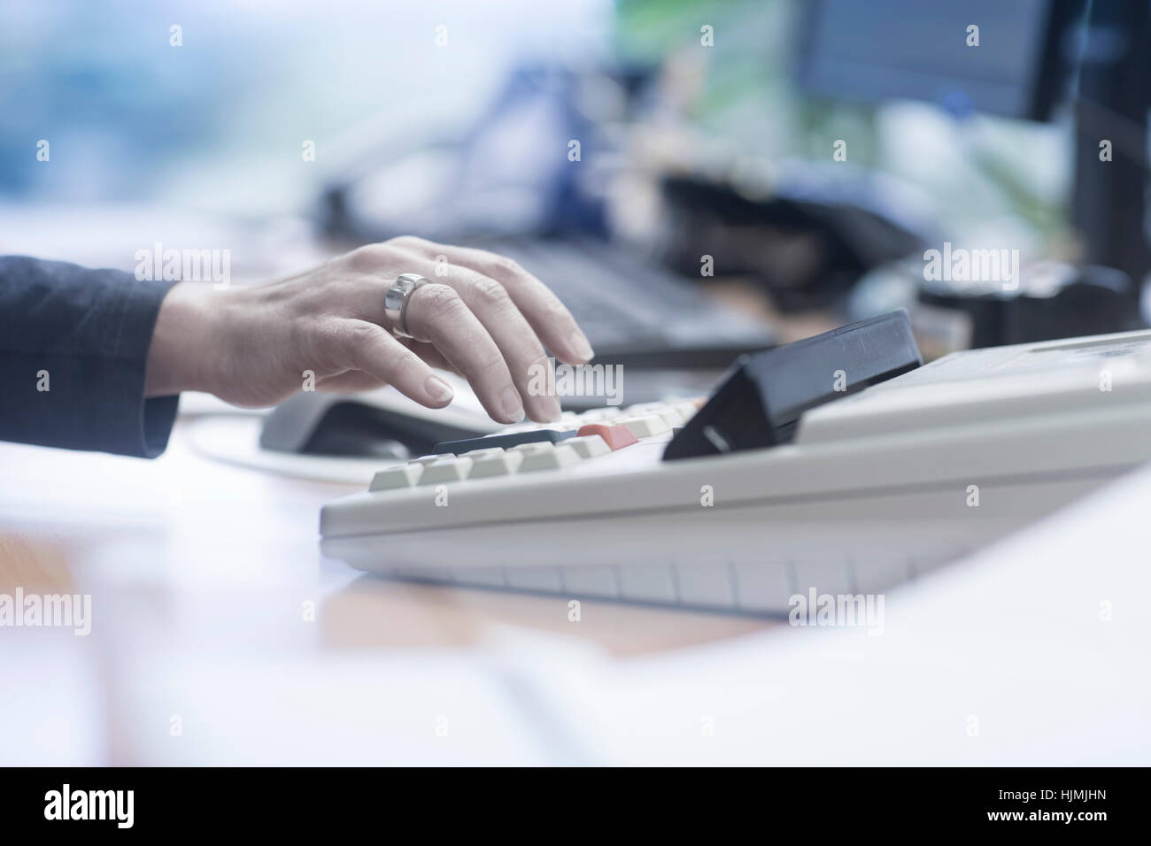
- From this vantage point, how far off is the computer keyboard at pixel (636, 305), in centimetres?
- Estimated at 91.1 centimetres.
